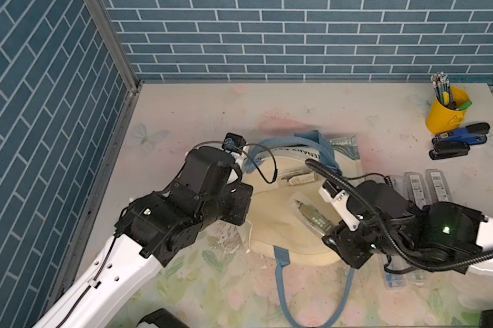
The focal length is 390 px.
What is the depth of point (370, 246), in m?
0.605
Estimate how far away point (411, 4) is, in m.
1.062
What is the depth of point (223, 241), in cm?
90.6
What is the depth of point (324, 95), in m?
1.231
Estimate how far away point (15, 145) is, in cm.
76.6
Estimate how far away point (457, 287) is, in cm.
84.3
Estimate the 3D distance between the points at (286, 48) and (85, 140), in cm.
61.4
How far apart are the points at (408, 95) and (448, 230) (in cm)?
77.1
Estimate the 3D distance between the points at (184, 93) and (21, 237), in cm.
58.1
